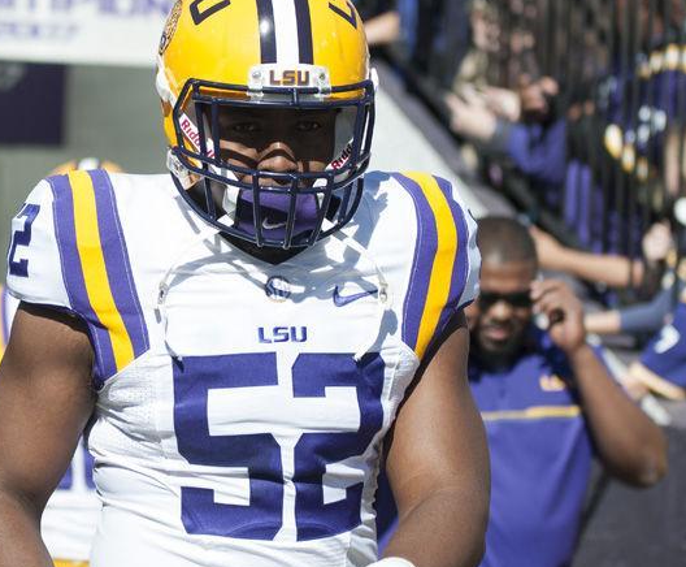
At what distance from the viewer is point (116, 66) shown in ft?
53.4

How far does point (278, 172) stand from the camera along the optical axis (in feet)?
14.4

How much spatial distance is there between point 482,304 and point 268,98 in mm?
3379

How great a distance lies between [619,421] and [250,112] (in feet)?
11.5

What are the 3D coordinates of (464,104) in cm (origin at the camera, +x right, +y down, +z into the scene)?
(46, -68, 1081)

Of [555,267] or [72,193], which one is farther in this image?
[555,267]

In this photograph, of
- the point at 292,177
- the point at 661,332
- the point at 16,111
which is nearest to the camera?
the point at 292,177

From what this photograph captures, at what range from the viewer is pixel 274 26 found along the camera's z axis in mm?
4468

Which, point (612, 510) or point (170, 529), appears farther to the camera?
point (612, 510)

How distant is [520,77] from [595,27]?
1.48ft

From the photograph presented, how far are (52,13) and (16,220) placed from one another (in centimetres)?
632

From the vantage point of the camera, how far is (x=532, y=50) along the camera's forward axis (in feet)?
36.1

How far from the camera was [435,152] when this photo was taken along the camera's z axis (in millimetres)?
10887

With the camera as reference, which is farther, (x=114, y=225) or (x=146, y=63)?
(x=146, y=63)

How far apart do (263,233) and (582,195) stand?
620 centimetres

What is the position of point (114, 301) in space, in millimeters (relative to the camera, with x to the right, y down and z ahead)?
(-349, 27, 4331)

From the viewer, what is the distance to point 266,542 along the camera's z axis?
437 cm

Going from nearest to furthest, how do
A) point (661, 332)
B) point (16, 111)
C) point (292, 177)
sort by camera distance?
point (292, 177), point (661, 332), point (16, 111)

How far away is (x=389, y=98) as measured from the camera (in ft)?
36.5

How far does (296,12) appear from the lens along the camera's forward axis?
4497 millimetres

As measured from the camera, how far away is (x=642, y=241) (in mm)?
10051

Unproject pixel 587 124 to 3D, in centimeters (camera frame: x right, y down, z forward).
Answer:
(89, -58, 1035)

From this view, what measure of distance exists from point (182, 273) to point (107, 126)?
1180 centimetres
